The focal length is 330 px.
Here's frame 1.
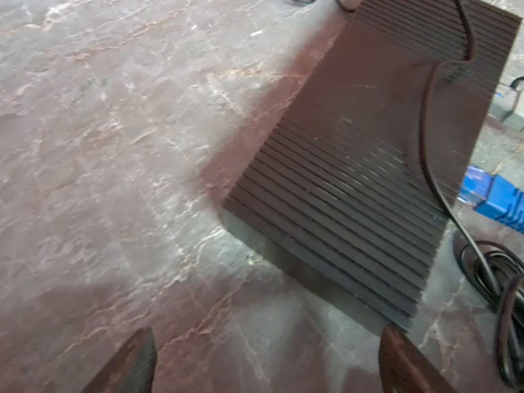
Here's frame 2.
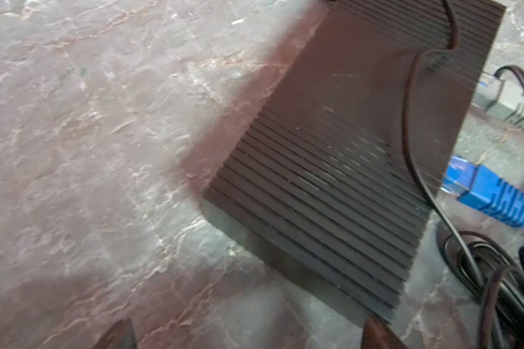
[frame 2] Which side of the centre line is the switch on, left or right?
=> right
